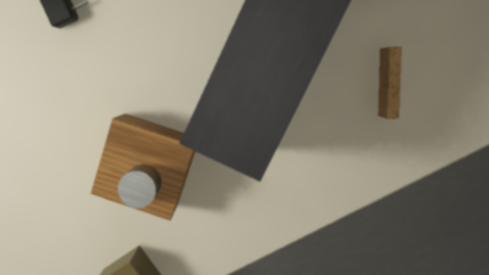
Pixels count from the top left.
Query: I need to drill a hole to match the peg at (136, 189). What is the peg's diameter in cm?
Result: 3 cm.
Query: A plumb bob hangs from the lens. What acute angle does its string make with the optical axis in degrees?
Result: 8°.
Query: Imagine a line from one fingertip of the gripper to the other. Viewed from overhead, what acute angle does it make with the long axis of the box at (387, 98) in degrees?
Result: 87°.
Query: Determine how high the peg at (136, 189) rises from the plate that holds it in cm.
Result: 3 cm.
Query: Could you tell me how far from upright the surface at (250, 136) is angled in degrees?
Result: 90°.
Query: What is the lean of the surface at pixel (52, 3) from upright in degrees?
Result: 90°.
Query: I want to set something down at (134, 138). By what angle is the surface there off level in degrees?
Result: 0°.
